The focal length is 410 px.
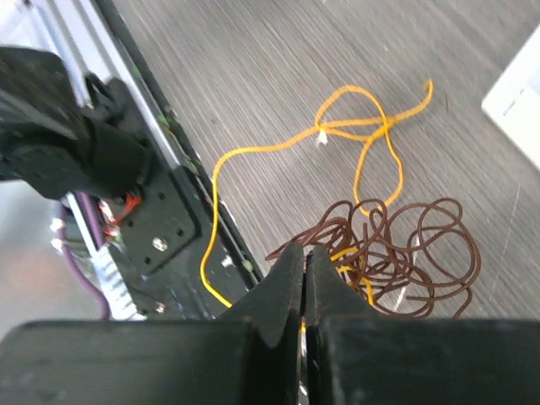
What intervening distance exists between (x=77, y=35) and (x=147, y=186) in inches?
8.97

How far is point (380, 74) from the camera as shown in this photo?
0.993 ft

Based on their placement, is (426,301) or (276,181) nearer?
(426,301)

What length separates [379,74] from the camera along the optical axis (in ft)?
0.99

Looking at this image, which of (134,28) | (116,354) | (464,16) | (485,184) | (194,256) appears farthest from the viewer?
(134,28)

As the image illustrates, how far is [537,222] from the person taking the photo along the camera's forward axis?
236 mm

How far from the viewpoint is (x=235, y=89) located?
364mm

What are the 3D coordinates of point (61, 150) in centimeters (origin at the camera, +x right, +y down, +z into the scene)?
(-13.8, -3.5, 28.8)

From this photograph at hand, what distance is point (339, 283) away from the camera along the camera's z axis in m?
0.10

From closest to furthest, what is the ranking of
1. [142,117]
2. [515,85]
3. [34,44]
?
[515,85], [142,117], [34,44]

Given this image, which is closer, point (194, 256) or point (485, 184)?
point (485, 184)

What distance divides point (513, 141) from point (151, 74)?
13.14 inches

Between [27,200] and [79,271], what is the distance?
124mm

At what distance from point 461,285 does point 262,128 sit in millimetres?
196

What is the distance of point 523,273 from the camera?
0.772 ft

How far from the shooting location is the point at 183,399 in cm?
3.1

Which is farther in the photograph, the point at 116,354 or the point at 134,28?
the point at 134,28

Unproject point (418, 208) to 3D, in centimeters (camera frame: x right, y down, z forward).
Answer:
(10.2, 0.4, 27.3)

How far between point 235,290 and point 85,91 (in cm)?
27.8

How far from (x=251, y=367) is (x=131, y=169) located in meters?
0.34

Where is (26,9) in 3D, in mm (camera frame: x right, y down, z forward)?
(-297, -237, 532)

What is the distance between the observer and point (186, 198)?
0.36m

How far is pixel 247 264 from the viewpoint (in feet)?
1.08
